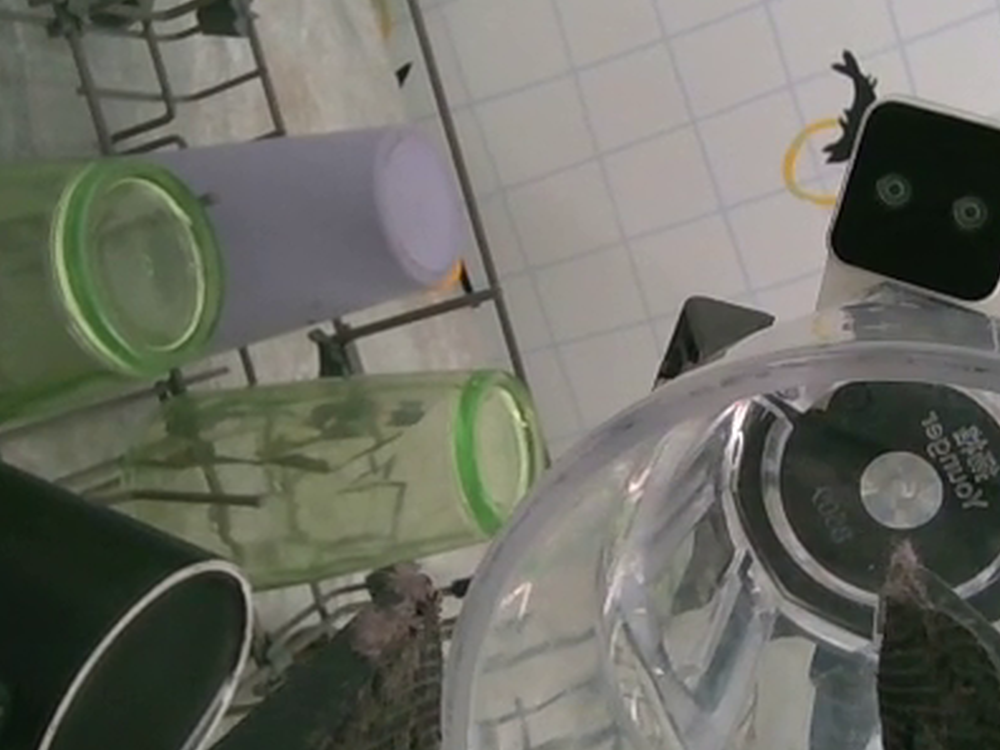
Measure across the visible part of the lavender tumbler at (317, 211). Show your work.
Real size: about 6.5 cm
Opposite edges: (294, 136), (348, 312)
Size in the image = sqrt((348 - 294)^2 + (312 - 136)^2) = 184 px
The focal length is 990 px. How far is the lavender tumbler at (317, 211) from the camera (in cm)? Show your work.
Distance from the camera = focal length * real size / size in the image = 990 * 6.5 / 184 = 35.0 cm
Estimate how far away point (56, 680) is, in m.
0.223
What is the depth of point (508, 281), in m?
0.839
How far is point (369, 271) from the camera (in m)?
0.346
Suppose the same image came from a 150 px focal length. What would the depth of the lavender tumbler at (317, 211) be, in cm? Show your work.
Distance from the camera = focal length * real size / size in the image = 150 * 6.5 / 184 = 5.3 cm
